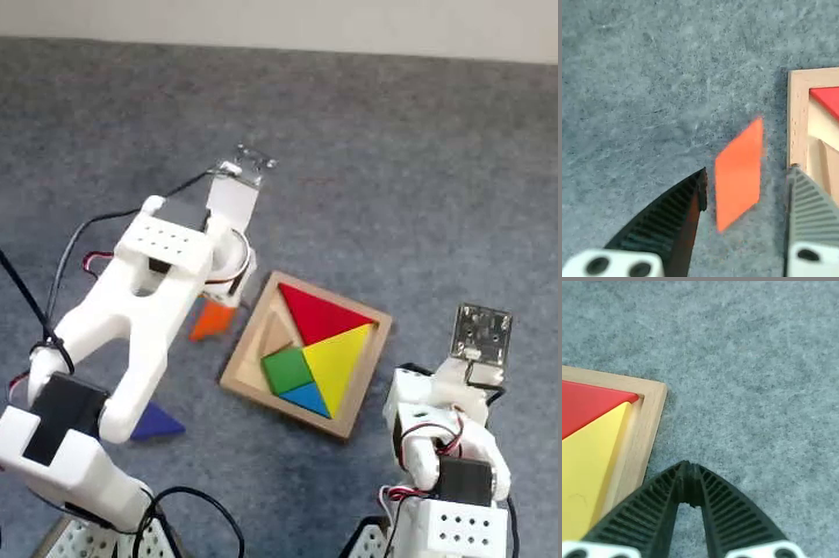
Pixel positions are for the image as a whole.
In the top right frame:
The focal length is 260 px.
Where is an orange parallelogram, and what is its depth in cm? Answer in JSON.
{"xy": [737, 179], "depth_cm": 15.4}
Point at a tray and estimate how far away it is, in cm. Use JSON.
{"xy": [797, 122], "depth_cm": 13.9}
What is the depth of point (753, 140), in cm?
14.8
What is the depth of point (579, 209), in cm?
17.0
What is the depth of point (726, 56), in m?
0.140
